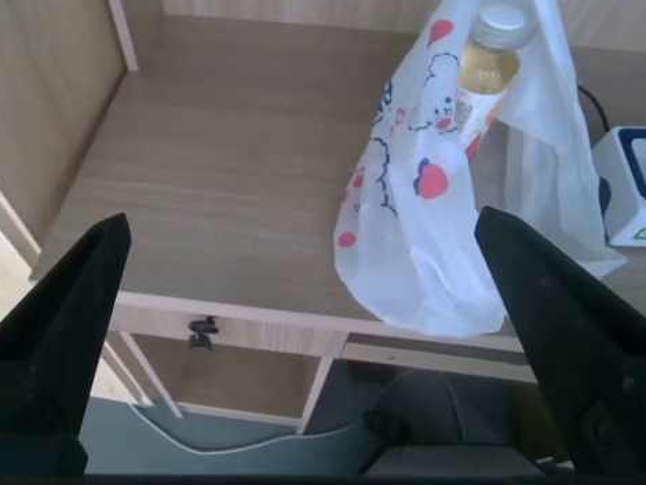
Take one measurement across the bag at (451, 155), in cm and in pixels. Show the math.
True size ≈ 26.0 cm
Endpoints: (420, 35), (497, 330)
Size in the image = √((497 − 420)² + (330 − 35)²) = 305 px
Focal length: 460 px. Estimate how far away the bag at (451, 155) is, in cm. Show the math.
Distance from the camera = focal length × true size / size in the image = 460 × 26.0 / 305 = 39.2 cm
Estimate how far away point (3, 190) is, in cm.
44.1
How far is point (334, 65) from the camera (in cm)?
64.6
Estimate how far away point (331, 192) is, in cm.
51.3
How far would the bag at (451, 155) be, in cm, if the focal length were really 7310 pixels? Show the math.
Distance from the camera = focal length × true size / size in the image = 7310 × 26.0 / 305 = 623.1 cm
